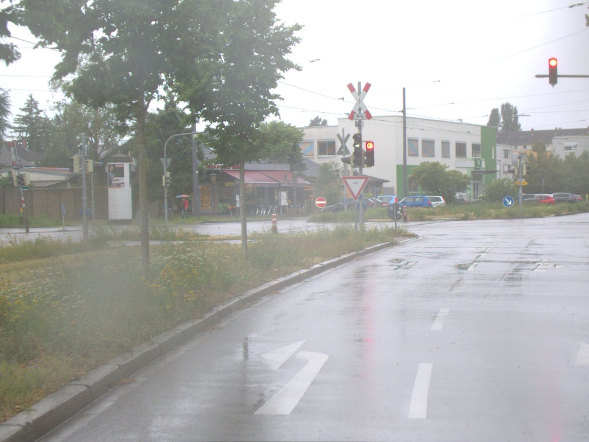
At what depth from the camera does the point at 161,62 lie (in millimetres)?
17201

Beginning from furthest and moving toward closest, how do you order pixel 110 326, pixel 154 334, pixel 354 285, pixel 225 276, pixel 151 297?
1. pixel 354 285
2. pixel 225 276
3. pixel 151 297
4. pixel 154 334
5. pixel 110 326

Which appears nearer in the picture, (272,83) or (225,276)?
(225,276)

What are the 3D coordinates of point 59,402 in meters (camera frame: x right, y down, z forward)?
(-1.62, 1.25, 8.71)

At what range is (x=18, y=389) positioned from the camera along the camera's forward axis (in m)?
8.34

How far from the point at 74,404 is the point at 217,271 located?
9.19m

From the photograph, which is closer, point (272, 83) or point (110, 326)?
point (110, 326)

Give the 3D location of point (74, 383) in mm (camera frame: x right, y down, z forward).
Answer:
(-1620, 1193, 9291)

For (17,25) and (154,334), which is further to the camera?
(154,334)

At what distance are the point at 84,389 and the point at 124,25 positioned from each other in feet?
29.0

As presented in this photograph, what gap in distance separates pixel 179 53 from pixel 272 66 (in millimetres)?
6616

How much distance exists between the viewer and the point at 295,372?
11.0 m

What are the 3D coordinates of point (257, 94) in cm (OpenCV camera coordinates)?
(-69, -235, 2350)

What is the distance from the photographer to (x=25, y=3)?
10619 mm

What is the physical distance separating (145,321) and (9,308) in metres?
1.21

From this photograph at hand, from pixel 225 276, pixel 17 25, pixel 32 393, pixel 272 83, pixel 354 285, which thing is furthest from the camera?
pixel 354 285

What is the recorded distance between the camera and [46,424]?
7.96 meters

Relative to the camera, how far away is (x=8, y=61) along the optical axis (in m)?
10.4

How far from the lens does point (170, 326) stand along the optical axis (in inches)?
513

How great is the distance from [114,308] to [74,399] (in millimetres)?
3427

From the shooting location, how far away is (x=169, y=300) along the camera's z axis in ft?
46.7

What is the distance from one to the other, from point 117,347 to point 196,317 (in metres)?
2.77

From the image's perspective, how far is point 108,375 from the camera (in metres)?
9.92
